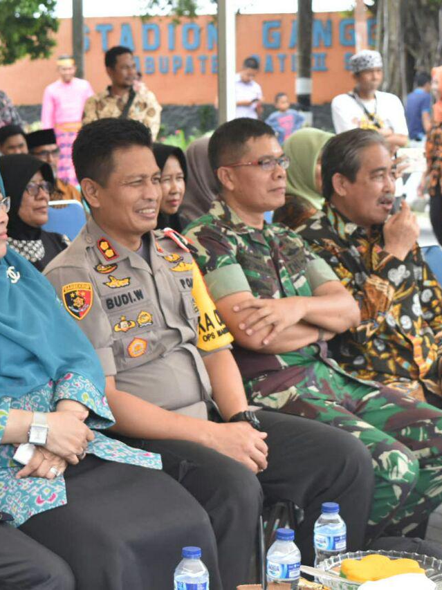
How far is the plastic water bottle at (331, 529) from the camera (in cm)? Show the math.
Edges: (327, 502), (327, 559)
Physical span ~ 15.2 cm
Span in pixels = 559 - 502 = 57 px
Focal length ~ 1040 px
Distance from the camera = focal length * physical span / span in pixels = 1040 * 15.2 / 57 = 277.3 cm
